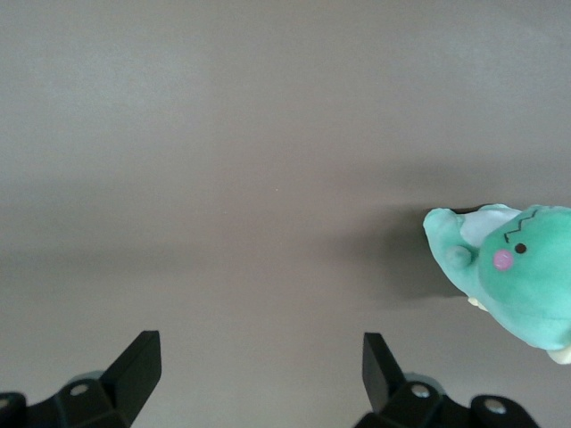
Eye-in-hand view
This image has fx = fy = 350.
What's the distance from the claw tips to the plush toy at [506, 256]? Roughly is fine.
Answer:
23 cm
